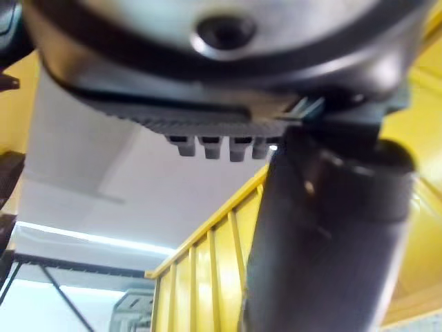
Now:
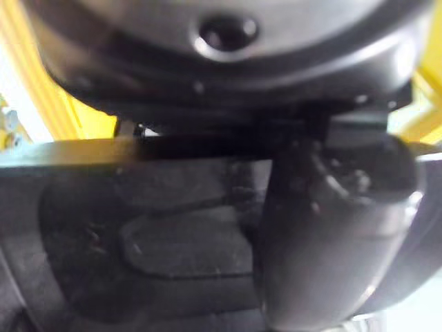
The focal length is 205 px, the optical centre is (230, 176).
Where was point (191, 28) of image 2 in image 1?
moved
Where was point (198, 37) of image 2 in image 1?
moved
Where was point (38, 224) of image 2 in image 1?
out of view
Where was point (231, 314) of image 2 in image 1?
out of view
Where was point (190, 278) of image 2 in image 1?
out of view
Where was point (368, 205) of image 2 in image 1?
moved
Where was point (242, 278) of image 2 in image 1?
out of view
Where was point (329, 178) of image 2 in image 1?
moved
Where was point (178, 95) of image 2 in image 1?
on the gripper
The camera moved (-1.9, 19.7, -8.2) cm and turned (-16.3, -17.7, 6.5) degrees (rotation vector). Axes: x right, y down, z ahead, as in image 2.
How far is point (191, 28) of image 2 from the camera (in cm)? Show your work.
In image 1: it moved, so can't triangulate
Depth ≈ 4.2 cm
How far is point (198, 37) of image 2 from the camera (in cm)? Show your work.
In image 1: it moved, so can't triangulate
Depth ≈ 4.3 cm
